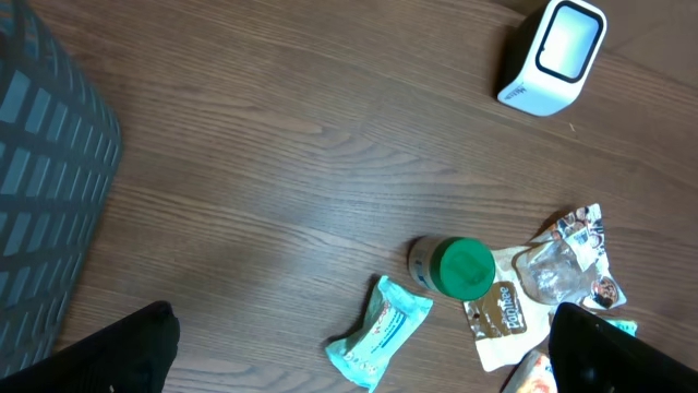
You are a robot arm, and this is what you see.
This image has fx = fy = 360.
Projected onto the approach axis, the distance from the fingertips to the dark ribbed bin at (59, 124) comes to 163 mm.
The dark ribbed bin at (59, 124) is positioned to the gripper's left.
